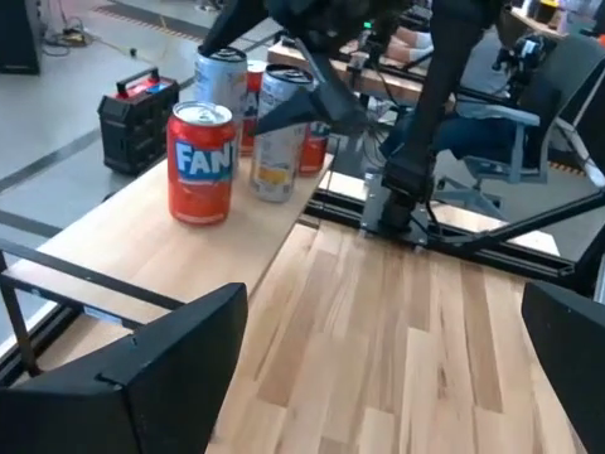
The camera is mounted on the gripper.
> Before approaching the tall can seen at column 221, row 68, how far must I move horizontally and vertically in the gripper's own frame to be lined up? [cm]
Left by 15.1 cm and up by 7.0 cm
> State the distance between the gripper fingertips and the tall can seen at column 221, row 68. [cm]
Around 40.6 cm
